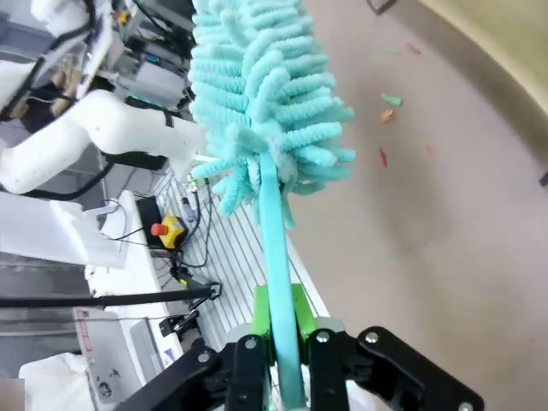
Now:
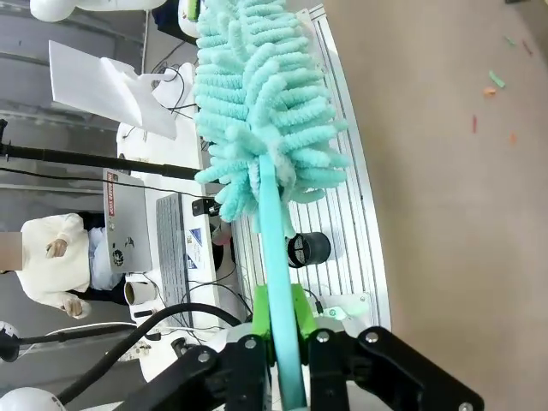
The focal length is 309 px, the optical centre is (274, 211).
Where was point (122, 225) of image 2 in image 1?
[102, 358]
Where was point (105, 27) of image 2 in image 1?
hidden
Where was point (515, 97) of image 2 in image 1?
[416, 107]
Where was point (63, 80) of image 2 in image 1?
[9, 230]
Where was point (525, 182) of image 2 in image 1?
[459, 192]
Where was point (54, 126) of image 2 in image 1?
[35, 271]
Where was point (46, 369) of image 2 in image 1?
out of view
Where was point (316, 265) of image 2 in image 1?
hidden
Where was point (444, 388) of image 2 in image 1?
on the gripper
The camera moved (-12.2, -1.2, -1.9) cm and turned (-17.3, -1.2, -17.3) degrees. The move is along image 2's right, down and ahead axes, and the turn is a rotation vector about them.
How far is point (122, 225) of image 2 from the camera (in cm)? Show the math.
Same point in image 1: (102, 358)
Lens distortion: too large to triangulate
Depth ≈ 92.7 cm
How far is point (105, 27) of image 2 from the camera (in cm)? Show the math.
Same point in image 1: hidden, so can't triangulate
Depth ≈ 276.7 cm
